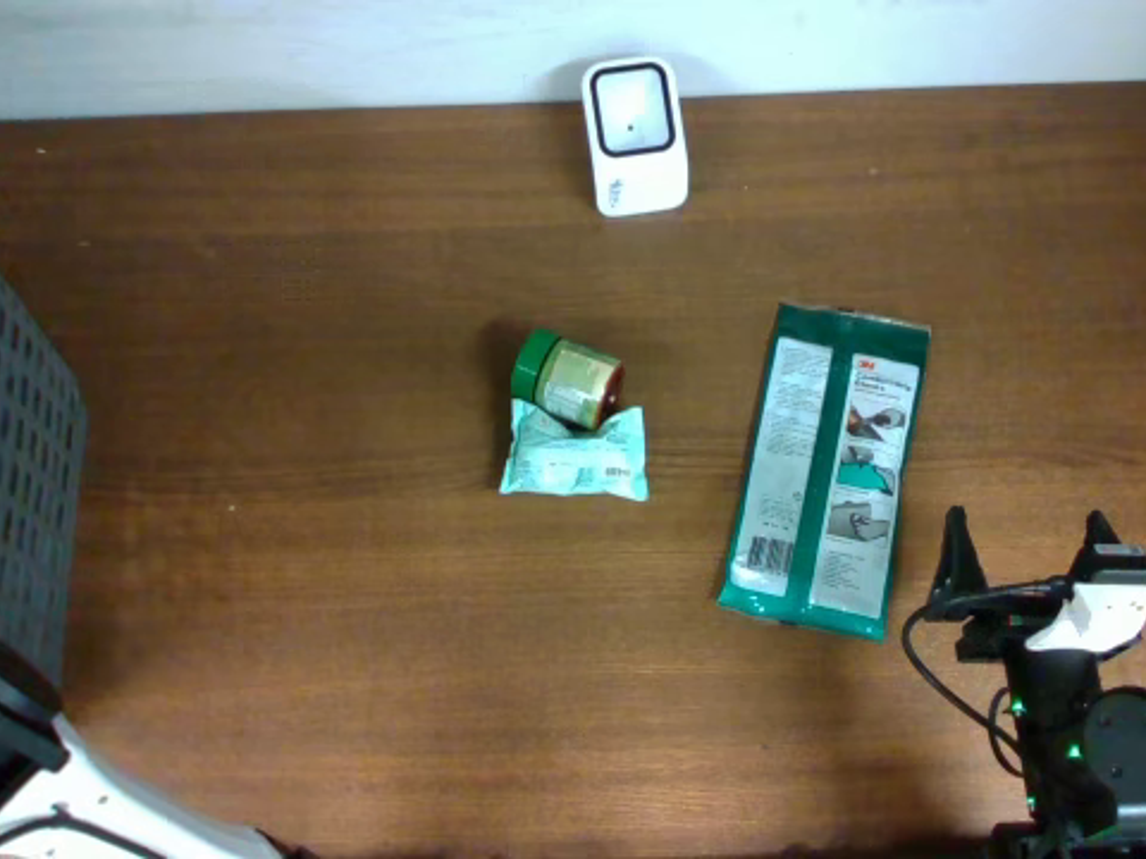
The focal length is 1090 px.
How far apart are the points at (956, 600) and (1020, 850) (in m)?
0.155
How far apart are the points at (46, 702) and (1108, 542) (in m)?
0.651
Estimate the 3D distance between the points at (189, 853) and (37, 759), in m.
0.122
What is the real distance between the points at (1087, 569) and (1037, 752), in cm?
15.6
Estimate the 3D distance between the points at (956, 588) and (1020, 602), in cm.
4.2
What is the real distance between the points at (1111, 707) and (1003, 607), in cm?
10.4
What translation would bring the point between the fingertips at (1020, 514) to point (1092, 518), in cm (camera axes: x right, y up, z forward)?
4.9, -0.3, -0.5
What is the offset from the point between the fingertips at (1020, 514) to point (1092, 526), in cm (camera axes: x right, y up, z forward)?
4.8, -0.8, -0.5
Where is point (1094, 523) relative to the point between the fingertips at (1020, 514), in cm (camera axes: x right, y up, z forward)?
4.9, -0.6, -0.9
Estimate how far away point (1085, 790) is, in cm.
62.3
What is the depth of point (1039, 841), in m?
0.651
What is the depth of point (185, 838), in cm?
60.7
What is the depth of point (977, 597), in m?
0.701
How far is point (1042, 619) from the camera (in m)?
0.698
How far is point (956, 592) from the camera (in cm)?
70.4
